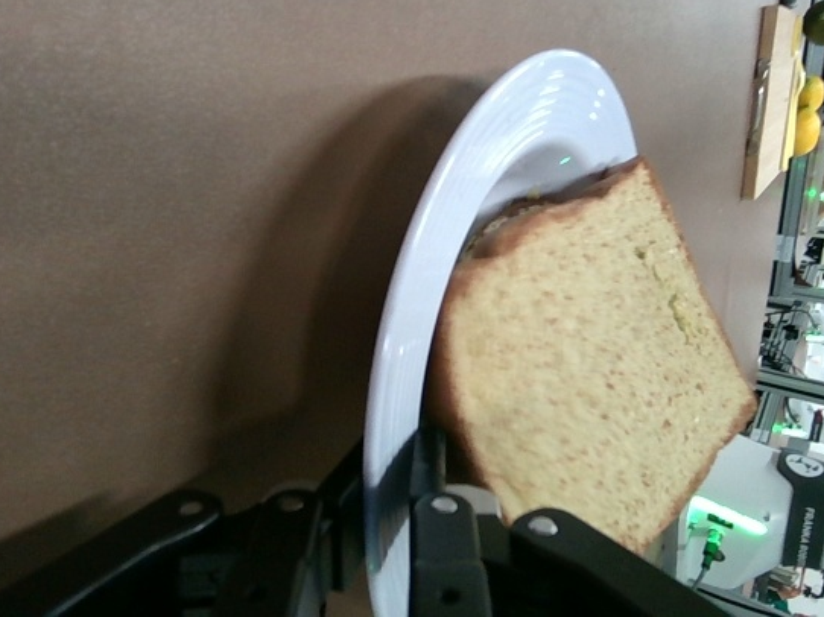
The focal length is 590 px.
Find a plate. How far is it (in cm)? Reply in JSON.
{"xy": [549, 123], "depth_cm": 18.8}
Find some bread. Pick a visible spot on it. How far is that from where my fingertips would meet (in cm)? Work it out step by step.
Where the fingertips would meet: pixel (398, 481), depth ≈ 16.4 cm
Bread: pixel (587, 388), depth ≈ 18.5 cm
Forward = object depth - fingertip depth = 18.5 - 16.4 = 2.1 cm
Right of the fingertips ≈ 5.8 cm
Down from the fingertips ≈ -2.2 cm
Total distance = sqrt(forward^2 + right^2 + down^2) = sqrt(2.1^2 + 5.8^2 + (-2.2)^2) = 6.5 cm
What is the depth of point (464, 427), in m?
0.157
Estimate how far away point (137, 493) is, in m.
0.128
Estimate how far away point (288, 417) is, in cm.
16.1
